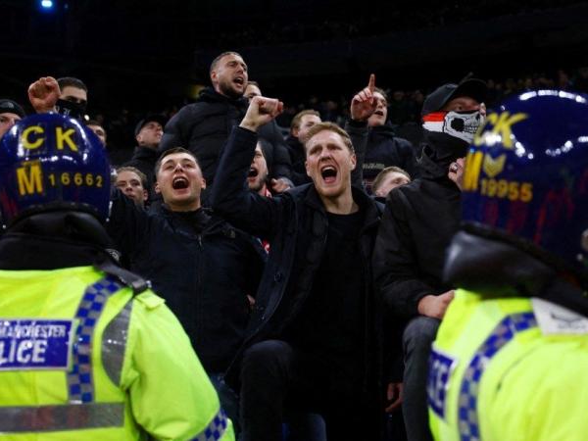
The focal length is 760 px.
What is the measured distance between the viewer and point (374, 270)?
3.45 m

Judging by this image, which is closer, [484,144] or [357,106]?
[484,144]

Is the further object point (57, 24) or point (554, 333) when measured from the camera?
point (57, 24)

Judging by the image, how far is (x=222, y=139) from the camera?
20.0ft

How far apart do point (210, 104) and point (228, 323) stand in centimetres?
245

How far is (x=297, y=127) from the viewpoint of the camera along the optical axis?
7.38m

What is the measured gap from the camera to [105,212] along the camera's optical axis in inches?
87.5

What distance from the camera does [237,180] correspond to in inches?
153

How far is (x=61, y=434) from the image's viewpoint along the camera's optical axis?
75.8 inches

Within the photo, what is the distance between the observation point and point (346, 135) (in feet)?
14.7

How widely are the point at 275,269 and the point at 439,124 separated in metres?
1.11

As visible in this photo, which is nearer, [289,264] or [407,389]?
[407,389]

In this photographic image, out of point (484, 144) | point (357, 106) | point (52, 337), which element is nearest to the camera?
point (484, 144)

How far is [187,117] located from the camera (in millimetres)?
6221

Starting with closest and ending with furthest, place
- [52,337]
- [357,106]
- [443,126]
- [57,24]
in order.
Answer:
[52,337]
[443,126]
[357,106]
[57,24]

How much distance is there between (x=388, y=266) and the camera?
337cm

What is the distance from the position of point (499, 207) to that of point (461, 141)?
2.04 metres

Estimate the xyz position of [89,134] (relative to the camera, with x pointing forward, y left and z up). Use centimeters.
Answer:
(226, 60, 25)

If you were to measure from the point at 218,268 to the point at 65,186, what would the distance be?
7.75 feet

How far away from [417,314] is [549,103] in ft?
5.64

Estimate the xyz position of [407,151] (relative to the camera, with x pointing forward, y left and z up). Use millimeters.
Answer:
(6674, -993, 606)

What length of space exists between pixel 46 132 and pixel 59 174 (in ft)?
0.50

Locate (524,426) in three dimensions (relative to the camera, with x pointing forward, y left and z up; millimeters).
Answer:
(1289, -392, -351)
